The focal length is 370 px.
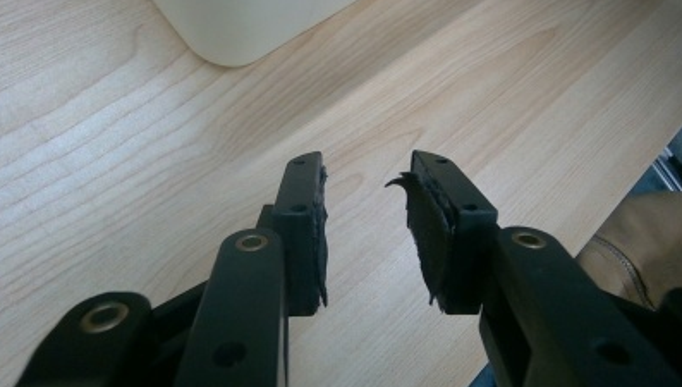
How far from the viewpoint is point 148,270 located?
0.17 meters

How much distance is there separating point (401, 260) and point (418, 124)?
8.2 centimetres

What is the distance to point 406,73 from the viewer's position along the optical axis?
9.02 inches

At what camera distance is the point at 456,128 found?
232 mm

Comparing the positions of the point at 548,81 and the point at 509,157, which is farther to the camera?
the point at 548,81

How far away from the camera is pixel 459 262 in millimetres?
83

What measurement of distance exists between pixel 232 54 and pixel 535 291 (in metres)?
0.17

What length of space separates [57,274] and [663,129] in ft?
1.31

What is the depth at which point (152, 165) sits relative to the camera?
0.18 m

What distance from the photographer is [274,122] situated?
201 millimetres

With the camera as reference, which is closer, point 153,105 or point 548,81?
point 153,105

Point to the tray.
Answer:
(241, 26)

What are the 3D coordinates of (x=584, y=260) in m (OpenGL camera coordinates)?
(0.176, -0.048, -0.268)

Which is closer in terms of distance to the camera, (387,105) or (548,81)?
(387,105)

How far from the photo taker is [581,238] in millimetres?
243

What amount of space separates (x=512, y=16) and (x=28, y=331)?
0.33 m

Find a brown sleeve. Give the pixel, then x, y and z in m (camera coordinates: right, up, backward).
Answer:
(646, 241), at (0.229, -0.036, -0.278)

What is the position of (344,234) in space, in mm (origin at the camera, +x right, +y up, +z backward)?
(2, -22, -200)

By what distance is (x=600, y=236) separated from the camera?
0.28 metres
